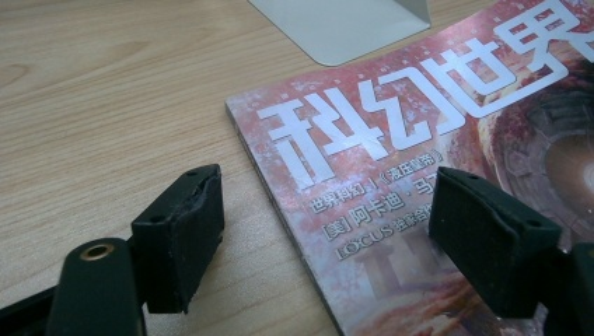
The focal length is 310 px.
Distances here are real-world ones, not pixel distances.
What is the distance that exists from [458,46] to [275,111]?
0.102 m

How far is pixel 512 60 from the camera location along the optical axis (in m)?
0.147

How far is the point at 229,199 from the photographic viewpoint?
10.8 centimetres

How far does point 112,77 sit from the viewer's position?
5.34 inches

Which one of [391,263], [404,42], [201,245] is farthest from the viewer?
[404,42]

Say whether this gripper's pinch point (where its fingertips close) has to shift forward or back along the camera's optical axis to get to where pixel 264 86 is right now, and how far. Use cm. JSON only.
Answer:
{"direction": "forward", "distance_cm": 2.9}

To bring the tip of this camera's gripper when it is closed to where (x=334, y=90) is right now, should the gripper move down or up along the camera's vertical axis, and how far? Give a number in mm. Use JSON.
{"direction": "up", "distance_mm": 43}

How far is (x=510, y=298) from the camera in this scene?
0.210ft

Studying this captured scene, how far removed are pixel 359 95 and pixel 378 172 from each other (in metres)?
0.040

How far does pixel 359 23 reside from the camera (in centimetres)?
18.1

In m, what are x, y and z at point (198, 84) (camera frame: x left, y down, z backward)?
(0.045, -0.038, -0.139)

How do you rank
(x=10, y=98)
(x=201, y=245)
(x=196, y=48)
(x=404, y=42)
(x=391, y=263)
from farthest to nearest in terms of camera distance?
(x=404, y=42)
(x=196, y=48)
(x=10, y=98)
(x=391, y=263)
(x=201, y=245)

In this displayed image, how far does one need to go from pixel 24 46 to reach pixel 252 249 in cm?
14.6

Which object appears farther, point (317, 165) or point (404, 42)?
point (404, 42)

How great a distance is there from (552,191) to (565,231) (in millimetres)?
16

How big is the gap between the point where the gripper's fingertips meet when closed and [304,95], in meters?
0.044

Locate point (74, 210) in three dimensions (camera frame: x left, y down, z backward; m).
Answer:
(0.074, 0.014, -0.100)

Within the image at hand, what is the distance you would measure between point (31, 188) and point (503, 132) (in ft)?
0.598

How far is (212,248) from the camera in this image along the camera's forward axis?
0.089 meters

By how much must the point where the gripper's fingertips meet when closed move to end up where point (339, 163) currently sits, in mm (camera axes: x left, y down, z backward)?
(-7, -10, -3)

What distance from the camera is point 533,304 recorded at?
0.064 meters

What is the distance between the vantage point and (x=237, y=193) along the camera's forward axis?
10.9 centimetres

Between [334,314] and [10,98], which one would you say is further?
[10,98]

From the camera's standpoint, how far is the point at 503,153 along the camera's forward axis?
0.405 ft

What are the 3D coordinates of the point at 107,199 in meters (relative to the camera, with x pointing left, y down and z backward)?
(0.065, 0.011, -0.103)

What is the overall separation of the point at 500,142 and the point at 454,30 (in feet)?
0.227

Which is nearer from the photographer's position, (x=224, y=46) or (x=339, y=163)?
(x=339, y=163)
